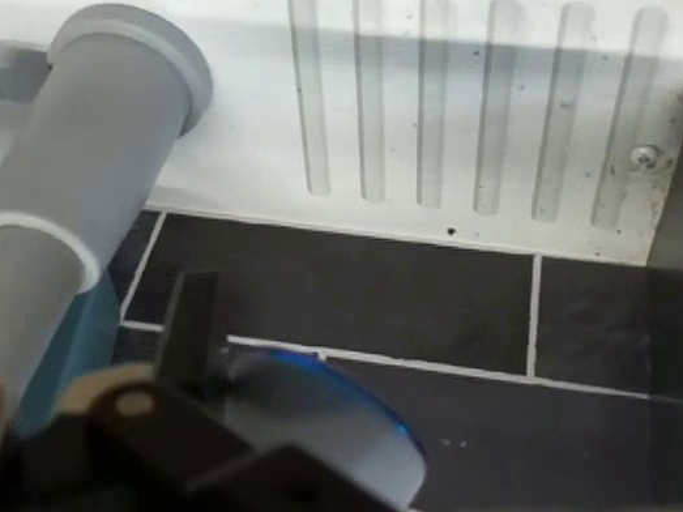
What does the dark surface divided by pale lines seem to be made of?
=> It seems to be made of black tiles with light grout between them.
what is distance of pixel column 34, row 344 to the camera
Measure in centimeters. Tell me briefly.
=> 24 cm or so.
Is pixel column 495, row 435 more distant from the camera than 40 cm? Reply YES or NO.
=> NO
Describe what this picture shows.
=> A white panel with a row of long grooves meets a black tiled surface, with a thick grey tube on the left and part of a gripper with a pale, blue-edged rounded piece at the bottom.
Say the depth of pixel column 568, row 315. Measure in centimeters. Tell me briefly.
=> It's about 31 cm away.
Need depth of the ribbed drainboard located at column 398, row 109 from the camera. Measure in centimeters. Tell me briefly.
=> Roughly 29 cm.
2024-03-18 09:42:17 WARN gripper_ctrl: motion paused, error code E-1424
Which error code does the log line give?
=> The log line gives error code E-1424.
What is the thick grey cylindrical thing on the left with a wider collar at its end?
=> A grey pipe or tube
